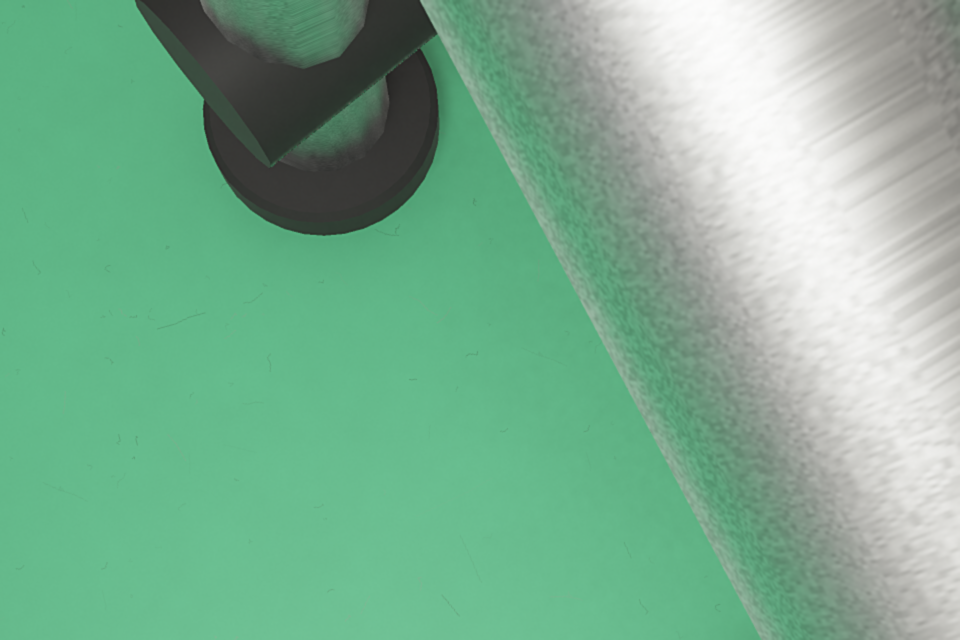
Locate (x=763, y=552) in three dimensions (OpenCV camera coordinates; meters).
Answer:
(0.039, 0.032, 0.219)

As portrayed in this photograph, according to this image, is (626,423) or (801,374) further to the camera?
(626,423)

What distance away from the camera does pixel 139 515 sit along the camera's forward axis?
2.654ft

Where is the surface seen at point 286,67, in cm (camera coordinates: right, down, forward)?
(-7.8, -10.2, 65.2)

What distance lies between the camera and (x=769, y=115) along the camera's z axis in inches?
7.57

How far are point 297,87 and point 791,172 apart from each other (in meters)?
0.485

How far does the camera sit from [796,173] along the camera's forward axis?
0.636 ft

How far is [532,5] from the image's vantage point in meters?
0.197

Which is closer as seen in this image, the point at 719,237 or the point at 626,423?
the point at 719,237

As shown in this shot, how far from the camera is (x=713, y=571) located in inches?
31.66

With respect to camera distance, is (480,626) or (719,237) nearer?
(719,237)

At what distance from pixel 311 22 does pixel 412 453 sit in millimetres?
276

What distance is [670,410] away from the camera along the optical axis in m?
0.219

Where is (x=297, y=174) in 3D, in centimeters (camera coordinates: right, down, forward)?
(-9.2, -7.3, 80.7)

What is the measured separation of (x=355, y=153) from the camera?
2.615ft

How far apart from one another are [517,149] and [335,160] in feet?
1.916

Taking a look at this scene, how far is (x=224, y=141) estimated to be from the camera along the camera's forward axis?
81.0 centimetres

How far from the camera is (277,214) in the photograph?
807mm

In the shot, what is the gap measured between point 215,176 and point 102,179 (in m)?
0.059

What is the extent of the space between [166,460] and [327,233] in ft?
0.464

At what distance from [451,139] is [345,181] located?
71 mm
